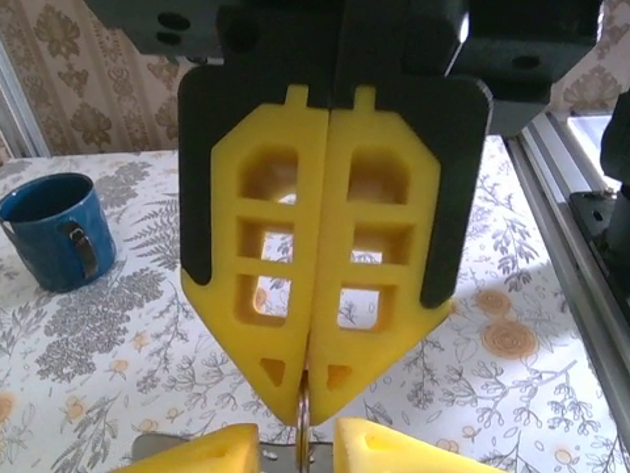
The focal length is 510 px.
<question>Can you tell how far the blue cup at column 57, row 229 is from the camera?</question>
<answer>approx. 443 mm</answer>
<question>Tell me how wide the blue cup at column 57, row 229 is.</question>
<answer>approx. 84 mm</answer>
